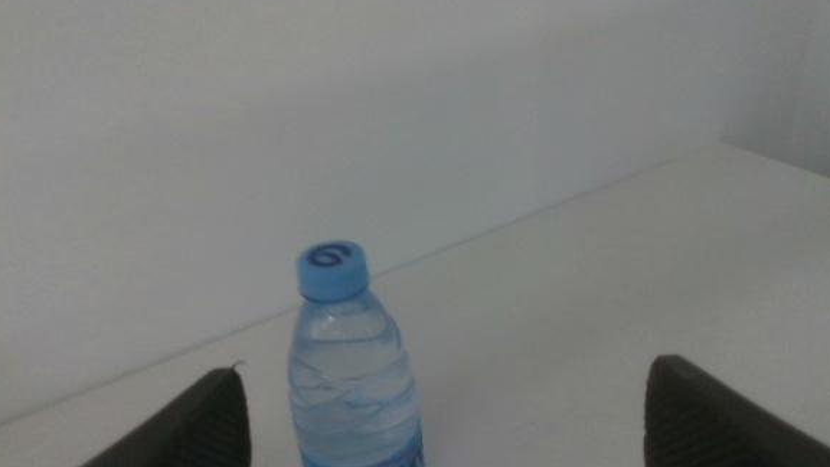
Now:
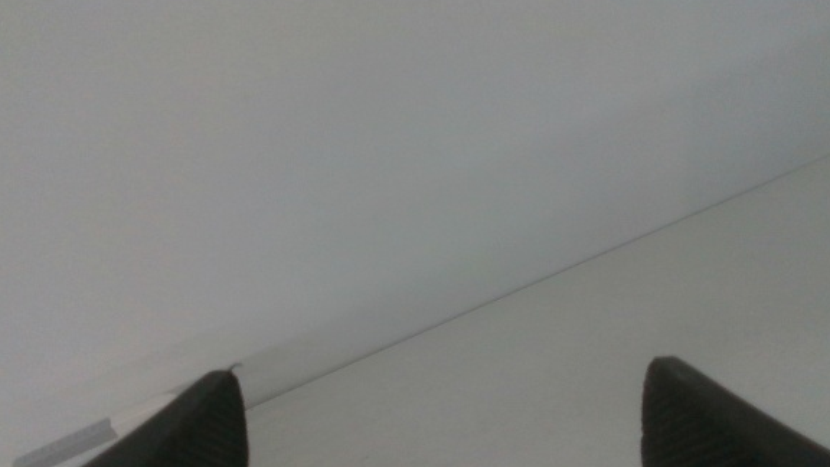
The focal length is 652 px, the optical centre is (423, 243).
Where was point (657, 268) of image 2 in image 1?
[506, 266]
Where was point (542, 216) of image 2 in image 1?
[363, 189]
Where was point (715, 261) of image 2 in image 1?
[572, 256]
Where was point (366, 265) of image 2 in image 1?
[101, 231]
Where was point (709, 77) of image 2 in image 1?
[557, 34]
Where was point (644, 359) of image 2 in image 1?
[491, 364]
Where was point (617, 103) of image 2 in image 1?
[452, 45]
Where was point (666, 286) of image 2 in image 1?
[517, 283]
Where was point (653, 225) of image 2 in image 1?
[501, 220]
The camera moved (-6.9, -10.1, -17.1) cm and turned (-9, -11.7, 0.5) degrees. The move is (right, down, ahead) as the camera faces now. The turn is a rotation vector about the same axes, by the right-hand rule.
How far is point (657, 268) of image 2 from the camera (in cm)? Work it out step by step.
In image 1: (506, 266)
Lens distortion: small
Without the rotation = (506, 266) rotated by (9, 11.7, -0.5) degrees = (648, 160)
Parallax in y = 160 - 268 = -108 px
Pixels from centre = 160 - 243 = -83 px
Depth = (focal length · move down - pixels from centre · move ahead) / parallax = (652 · (-10.1) - (-83) · (-17.1)) / (-108) = (-6585.2 - 1419.3) / (-108) = -8004.5 / (-108) = 74.1 cm
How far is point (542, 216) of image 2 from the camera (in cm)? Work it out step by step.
In image 1: (363, 189)
Lens distortion: small
Without the rotation = (363, 189) rotated by (9, 11.7, -0.5) degrees = (496, 83)
Parallax in y = 83 - 216 = -133 px
Pixels from centre = 83 - 243 = -160 px
Depth = (focal length · move down - pixels from centre · move ahead) / parallax = (652 · (-10.1) - (-160) · (-17.1)) / (-133) = (-6585.2 - 2736) / (-133) = -9321.2 / (-133) = 70.1 cm
